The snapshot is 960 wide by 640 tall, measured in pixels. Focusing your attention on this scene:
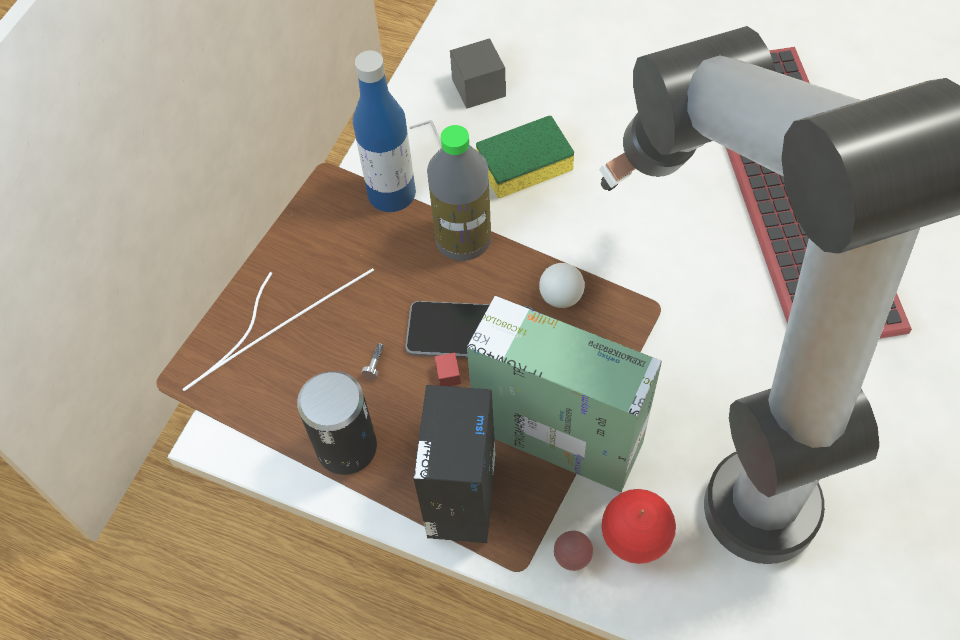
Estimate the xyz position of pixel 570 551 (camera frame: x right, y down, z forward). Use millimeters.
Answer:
(90, 229, 1092)

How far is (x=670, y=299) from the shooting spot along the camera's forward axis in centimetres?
127.7

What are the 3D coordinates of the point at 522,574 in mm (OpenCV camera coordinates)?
(43, 259, 1121)

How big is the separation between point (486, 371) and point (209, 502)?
3.070 feet

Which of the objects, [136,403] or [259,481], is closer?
[259,481]

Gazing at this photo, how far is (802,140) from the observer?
702 millimetres

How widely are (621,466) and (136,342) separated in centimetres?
92.9

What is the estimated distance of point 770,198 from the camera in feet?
4.353

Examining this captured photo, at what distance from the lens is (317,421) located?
3.534 feet

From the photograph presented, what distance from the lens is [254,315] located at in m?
1.279

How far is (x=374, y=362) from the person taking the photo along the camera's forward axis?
1.231 metres

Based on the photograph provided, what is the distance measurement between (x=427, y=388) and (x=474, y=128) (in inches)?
19.19

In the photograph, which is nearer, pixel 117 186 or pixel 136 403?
pixel 117 186

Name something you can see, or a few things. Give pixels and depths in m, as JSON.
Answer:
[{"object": "box", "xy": [456, 463], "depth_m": 1.002}, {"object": "bottle", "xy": [459, 196], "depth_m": 1.199}]

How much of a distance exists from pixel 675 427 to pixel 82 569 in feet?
3.537

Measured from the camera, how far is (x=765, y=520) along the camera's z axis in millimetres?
1080

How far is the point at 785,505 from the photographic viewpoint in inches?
40.91

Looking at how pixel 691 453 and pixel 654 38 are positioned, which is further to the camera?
pixel 654 38
